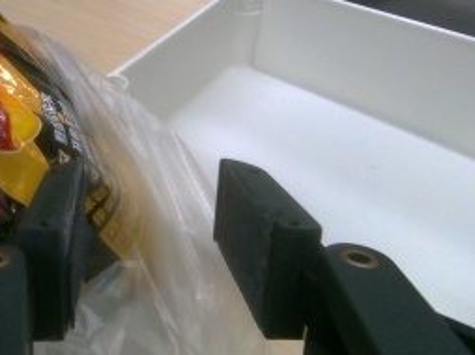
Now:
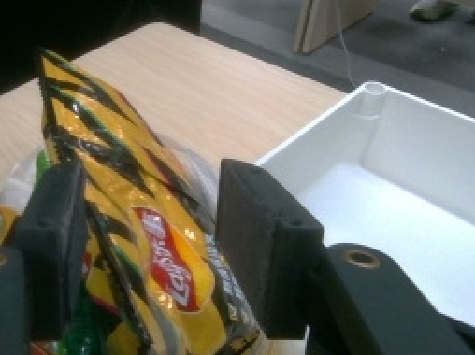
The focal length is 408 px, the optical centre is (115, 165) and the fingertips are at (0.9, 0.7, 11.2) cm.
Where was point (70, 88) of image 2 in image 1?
out of view
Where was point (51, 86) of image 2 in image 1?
out of view
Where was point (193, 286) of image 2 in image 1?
[8, 126]
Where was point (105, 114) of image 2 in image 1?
out of view
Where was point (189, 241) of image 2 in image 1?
[20, 98]
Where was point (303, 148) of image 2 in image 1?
[183, 47]
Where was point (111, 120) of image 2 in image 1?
out of view
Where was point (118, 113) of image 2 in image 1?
out of view
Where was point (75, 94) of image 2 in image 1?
out of view
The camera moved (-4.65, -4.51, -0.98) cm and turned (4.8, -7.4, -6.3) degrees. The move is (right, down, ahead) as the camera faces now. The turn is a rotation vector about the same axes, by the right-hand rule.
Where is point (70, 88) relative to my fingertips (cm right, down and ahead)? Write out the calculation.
In image 1: out of view, so can't triangulate
Depth ≈ 19.3 cm
Right of the camera = (x - centre x) × depth / focal length = (70 - 115) × 19.3 / 408 = -2.1 cm
Down from the camera = (y - centre y) × depth / focal length = (88 - 165) × 19.3 / 408 = -3.6 cm
From the fingertips = (right, down, depth) - fingertips = (-2.1, -3.6, 19.3) - (0.9, 0.7, 11.2) = (-3.0, -4.3, 8.1) cm
Between the fingers? no
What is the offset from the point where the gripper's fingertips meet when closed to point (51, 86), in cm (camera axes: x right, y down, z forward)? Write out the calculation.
In image 1: out of view, so can't triangulate
Depth ≈ 19.0 cm
Right of the camera = (x - centre x) × depth / focal length = (51 - 115) × 19.0 / 408 = -3.0 cm
Down from the camera = (y - centre y) × depth / focal length = (86 - 165) × 19.0 / 408 = -3.7 cm
From the fingertips = (right, down, depth) - fingertips = (-3.0, -3.7, 19.0) - (0.9, 0.7, 11.2) = (-3.9, -4.4, 7.8) cm
Between the fingers? no
